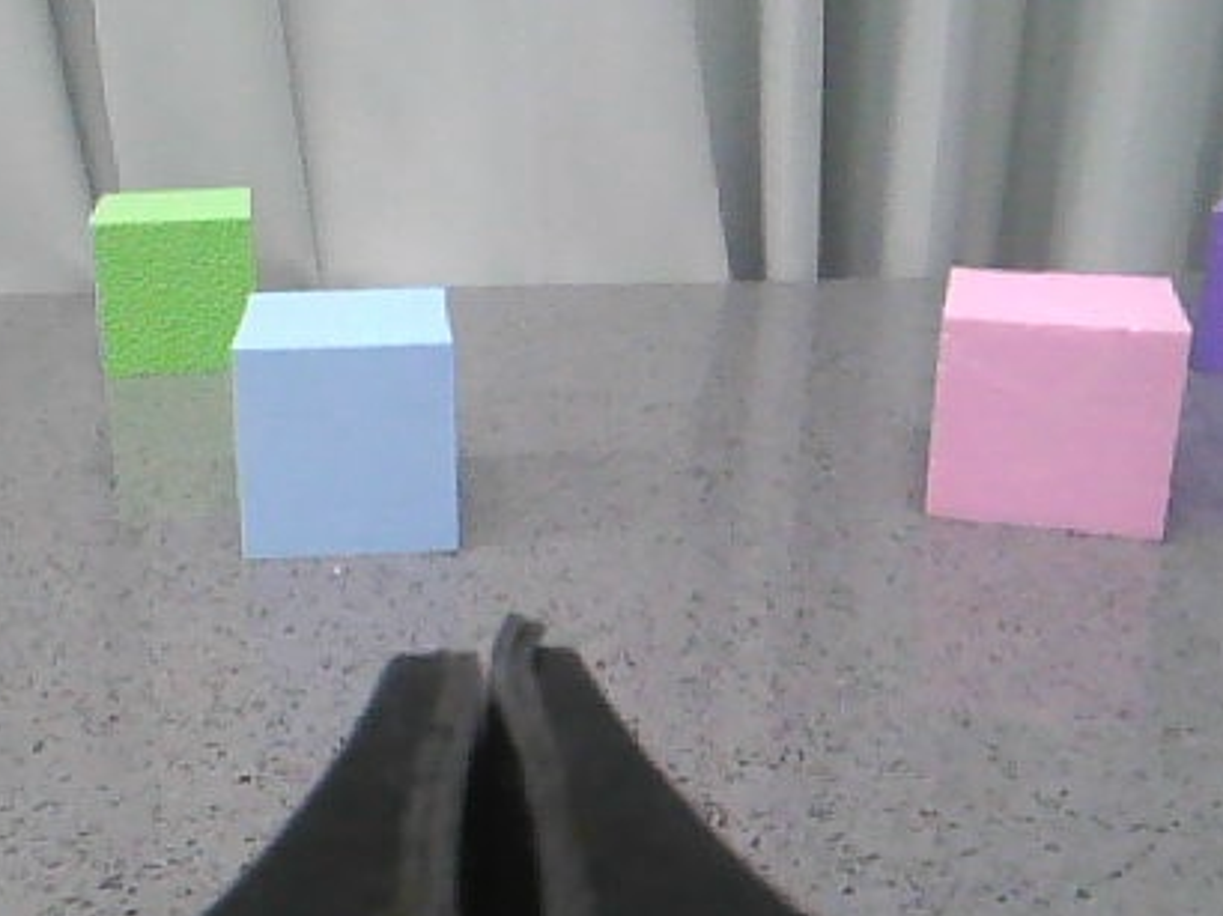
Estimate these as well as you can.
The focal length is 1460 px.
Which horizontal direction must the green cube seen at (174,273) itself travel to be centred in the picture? right
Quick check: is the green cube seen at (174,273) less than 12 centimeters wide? Yep.
